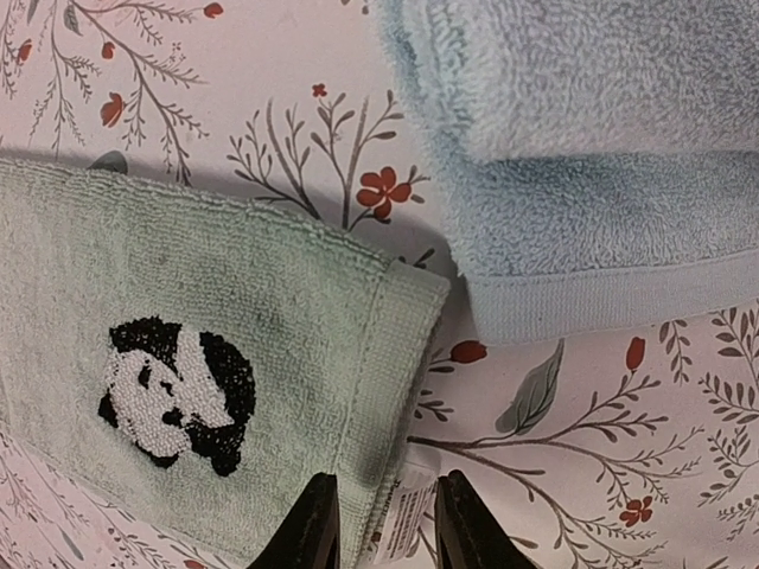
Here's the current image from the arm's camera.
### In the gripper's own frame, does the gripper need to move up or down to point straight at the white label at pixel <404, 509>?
Down

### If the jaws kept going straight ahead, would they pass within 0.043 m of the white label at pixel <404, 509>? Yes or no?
Yes

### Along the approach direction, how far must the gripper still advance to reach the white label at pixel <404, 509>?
0.009 m

